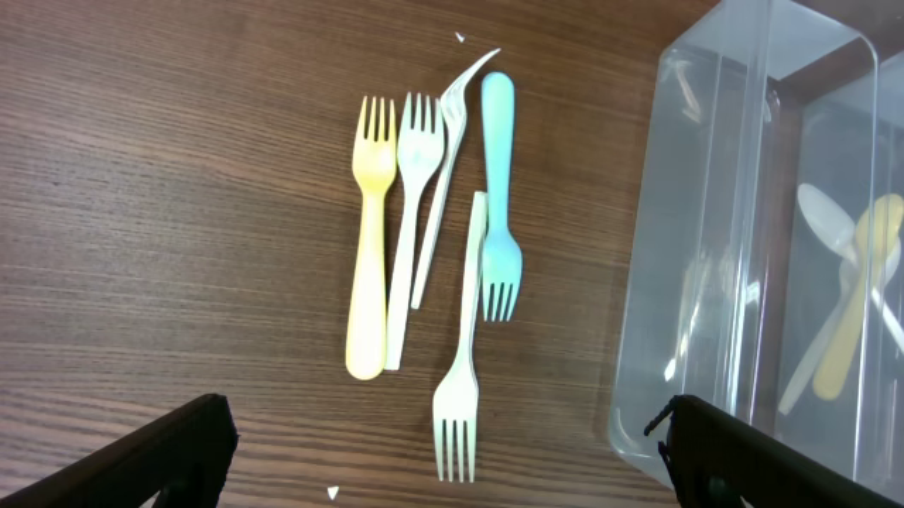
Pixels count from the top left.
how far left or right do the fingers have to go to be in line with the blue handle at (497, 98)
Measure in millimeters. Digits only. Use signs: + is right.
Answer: 29
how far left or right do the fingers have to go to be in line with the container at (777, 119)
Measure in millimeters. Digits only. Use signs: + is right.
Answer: 256
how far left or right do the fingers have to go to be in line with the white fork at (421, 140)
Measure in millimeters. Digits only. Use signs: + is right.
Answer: -18
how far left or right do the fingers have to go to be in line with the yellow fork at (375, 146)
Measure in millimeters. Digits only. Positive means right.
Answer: -45
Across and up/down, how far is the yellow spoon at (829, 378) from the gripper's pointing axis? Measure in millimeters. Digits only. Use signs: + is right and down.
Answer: 284, 162
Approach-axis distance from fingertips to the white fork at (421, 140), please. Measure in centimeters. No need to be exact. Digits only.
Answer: 20
